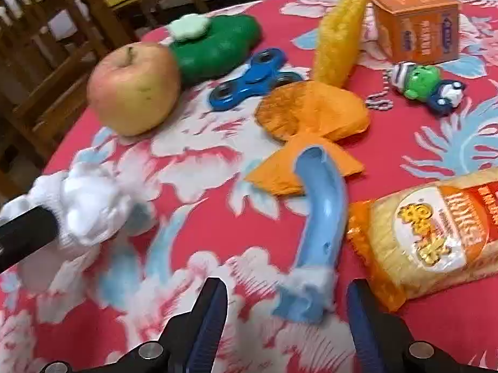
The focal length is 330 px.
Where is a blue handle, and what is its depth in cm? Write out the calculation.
Pixel: (317, 229)
Edge pixels: (301, 322), (326, 152)
Span in pixels = sqrt((326 - 301)**2 + (322 - 152)**2) = 172 px
Actual span ~ 7.1 cm
Depth = focal length * actual span / span in pixels = 330 * 7.1 / 172 = 13.6 cm
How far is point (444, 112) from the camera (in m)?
0.164
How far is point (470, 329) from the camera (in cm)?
10.7
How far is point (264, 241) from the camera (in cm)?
15.7
